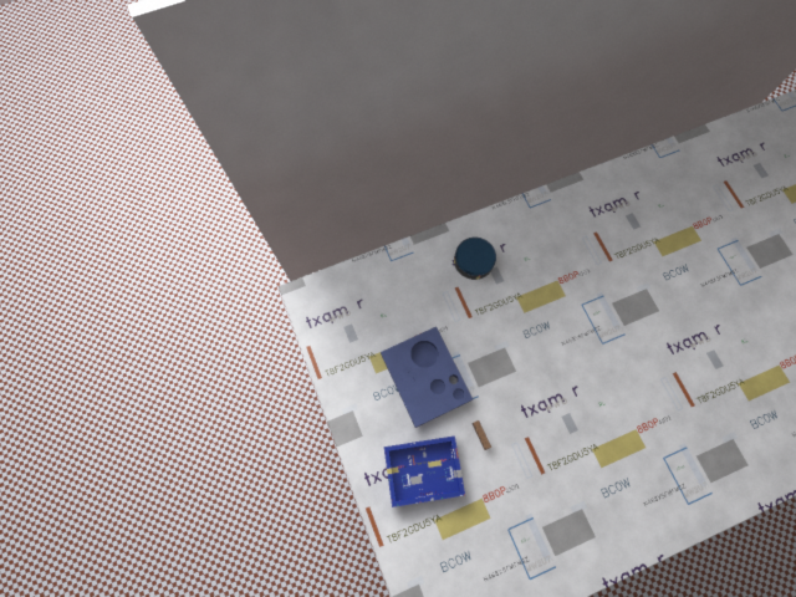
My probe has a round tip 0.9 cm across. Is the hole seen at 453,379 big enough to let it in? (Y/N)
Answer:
Y
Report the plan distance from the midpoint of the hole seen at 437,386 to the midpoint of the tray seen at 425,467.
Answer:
15.7 cm
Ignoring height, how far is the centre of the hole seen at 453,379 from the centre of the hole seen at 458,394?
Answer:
3.0 cm
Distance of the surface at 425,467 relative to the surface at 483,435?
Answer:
12.2 cm
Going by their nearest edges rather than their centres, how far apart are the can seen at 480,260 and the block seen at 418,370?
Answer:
12.6 cm
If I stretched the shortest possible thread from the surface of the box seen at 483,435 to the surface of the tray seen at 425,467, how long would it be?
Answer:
4.2 cm
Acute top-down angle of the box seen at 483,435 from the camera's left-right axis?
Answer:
66 degrees
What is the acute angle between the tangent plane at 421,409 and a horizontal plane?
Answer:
0 degrees
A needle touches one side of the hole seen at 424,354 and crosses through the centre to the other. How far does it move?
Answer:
5.4 cm
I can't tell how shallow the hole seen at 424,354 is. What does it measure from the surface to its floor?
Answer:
1.8 cm
